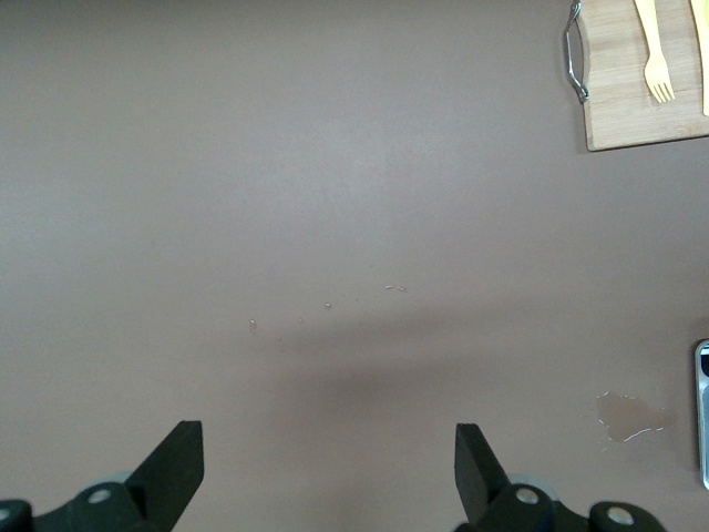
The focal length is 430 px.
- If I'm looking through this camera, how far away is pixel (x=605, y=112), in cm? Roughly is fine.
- 52 centimeters
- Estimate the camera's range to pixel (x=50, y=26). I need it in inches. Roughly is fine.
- 21 inches
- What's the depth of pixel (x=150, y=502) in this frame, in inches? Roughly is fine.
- 5 inches
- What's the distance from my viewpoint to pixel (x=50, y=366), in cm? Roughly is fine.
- 59 centimeters
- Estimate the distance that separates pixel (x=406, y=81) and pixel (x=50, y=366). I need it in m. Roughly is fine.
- 0.61 meters
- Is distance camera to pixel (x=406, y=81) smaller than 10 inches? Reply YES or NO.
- NO
